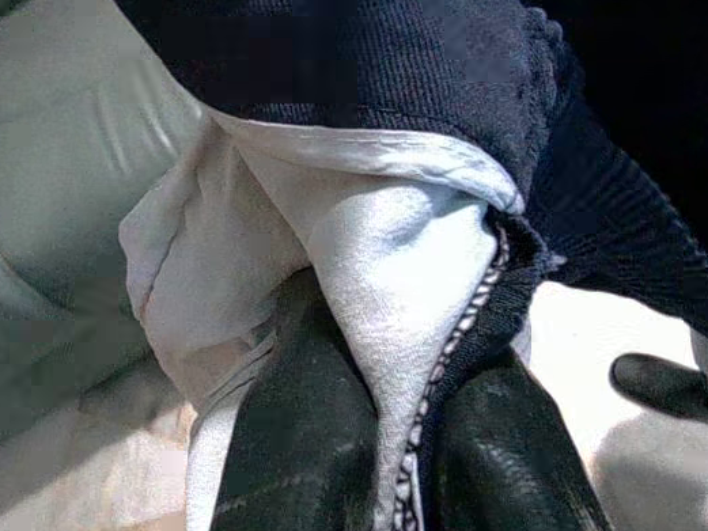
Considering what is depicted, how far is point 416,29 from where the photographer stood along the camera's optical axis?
0.065 m

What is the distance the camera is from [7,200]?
58.4 centimetres

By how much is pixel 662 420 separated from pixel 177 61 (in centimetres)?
78.3

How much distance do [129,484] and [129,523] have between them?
5.7 cm

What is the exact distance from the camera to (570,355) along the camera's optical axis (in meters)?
0.765

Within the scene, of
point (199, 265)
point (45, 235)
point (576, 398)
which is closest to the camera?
point (199, 265)

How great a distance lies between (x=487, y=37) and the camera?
0.071 m

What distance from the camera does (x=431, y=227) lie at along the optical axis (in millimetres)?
65

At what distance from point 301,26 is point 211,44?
1.4 cm

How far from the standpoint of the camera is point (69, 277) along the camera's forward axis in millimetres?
617

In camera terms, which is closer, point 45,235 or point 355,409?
point 355,409

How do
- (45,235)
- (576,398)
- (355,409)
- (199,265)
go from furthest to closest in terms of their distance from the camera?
1. (576,398)
2. (45,235)
3. (199,265)
4. (355,409)

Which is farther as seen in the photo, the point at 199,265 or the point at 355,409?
the point at 199,265

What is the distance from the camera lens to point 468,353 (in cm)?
6.5

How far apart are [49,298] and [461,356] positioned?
66.8 centimetres

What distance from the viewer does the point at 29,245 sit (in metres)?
0.581

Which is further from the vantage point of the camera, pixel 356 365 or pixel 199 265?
pixel 199 265

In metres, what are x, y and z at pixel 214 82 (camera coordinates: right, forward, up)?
(-0.019, 0.075, 0.025)

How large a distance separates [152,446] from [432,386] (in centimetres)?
92.5

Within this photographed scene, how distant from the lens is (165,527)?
0.824 meters

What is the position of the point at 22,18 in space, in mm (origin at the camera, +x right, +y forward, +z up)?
(-493, 794, 368)

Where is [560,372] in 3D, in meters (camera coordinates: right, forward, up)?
(0.281, 0.759, -0.146)

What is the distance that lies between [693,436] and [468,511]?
0.772 m
